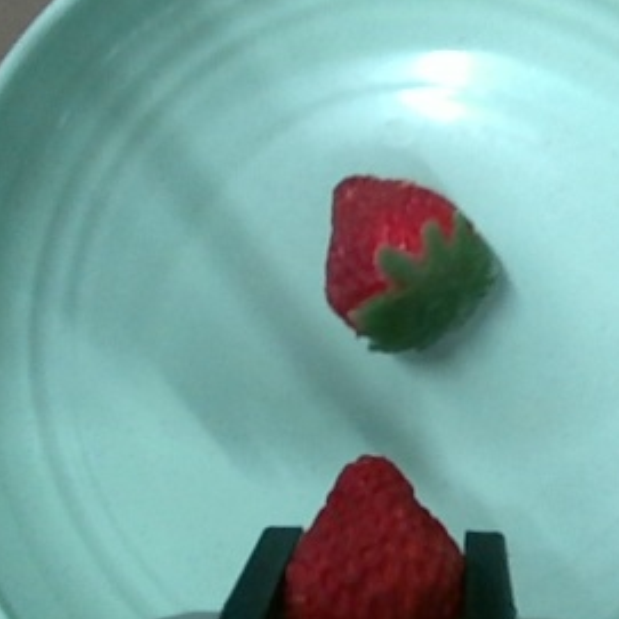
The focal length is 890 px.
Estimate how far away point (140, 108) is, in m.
0.178
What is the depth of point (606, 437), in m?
0.185
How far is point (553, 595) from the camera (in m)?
0.190
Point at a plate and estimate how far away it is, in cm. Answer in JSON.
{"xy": [44, 181], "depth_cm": 17.8}
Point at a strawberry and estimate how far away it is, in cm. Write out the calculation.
Position in the image: (373, 581)
Edge pixels: (286, 575), (464, 575)
Size in the image = 464 − 286 = 178 px
Actual size ≈ 2.8 cm
Distance = focal length × actual size / size in the image = 890 × 2.8 / 178 = 14.0 cm
